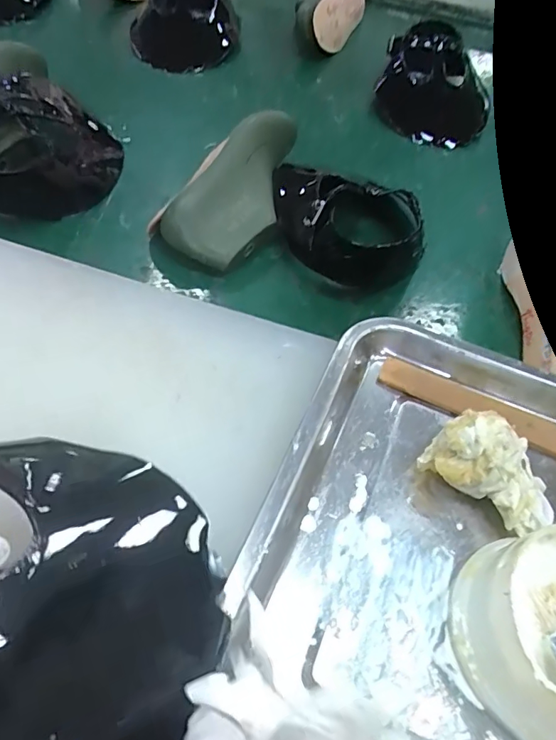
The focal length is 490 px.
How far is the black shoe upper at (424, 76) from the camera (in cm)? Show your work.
Opposite edges: (432, 19), (432, 146)
Physical size: about 16.0 cm
Size in pixels = 146 - 19 = 127 px
Distance = focal length * physical size / size in pixels = 490 * 16.0 / 127 = 61.7 cm
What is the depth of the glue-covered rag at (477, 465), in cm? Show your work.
Opposite edges: (432, 438), (553, 522)
Physical size: about 8.8 cm
Size in pixels = sqrt((553 - 432)^2 + (522 - 438)^2) = 147 px
Distance = focal length * physical size / size in pixels = 490 * 8.8 / 147 = 29.3 cm
